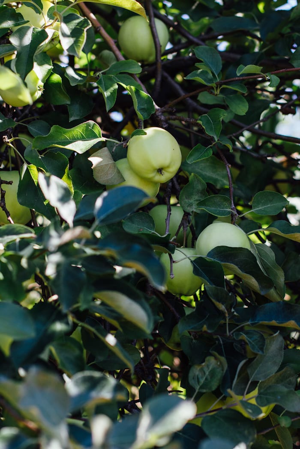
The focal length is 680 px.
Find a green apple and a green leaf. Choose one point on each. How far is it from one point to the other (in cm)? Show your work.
Green apple: at (154, 155), depth ≈ 84.4 cm
Green leaf: at (71, 137), depth ≈ 85.6 cm
Offset in the image plane ≈ 10.7 cm
Depth offset = 85.6 - 84.4 = 1.2 cm
Distance = √(offset in the image plane² + depth offset²) = √(10.7² + 1.2²) = 10.8 cm
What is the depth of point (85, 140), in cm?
86.4
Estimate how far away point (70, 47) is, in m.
0.79
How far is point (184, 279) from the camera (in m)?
0.86
